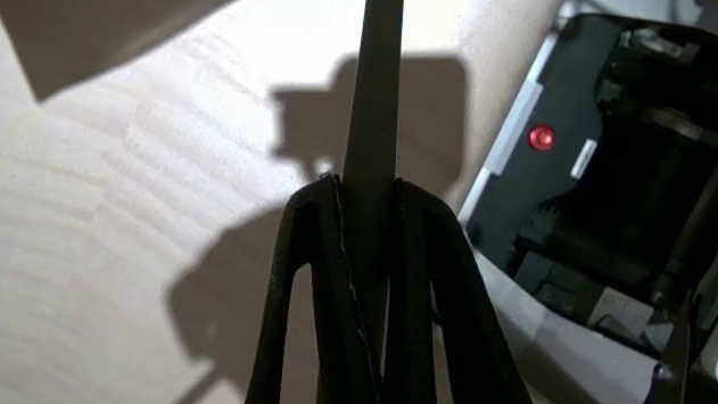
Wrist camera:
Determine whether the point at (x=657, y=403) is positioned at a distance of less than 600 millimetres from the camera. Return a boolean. True
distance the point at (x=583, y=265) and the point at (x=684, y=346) Approx. 442 millimetres
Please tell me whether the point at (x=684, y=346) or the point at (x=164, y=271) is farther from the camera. The point at (x=684, y=346)
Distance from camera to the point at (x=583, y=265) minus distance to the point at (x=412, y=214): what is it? Approx. 731 millimetres
